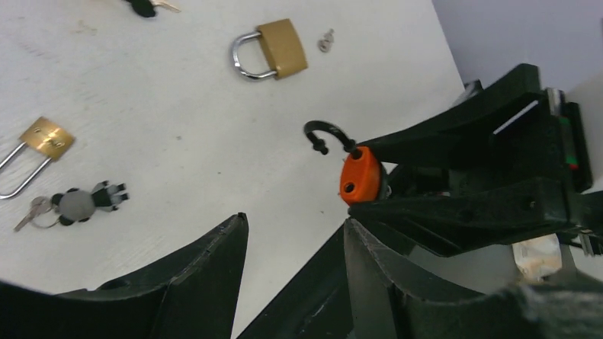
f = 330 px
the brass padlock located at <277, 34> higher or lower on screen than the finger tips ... higher
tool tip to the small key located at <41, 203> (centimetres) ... 25.6
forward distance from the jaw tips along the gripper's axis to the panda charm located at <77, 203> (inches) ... 3.4
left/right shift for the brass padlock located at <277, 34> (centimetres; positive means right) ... -3.4
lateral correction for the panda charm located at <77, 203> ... left
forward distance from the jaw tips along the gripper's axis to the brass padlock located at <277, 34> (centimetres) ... 32.1
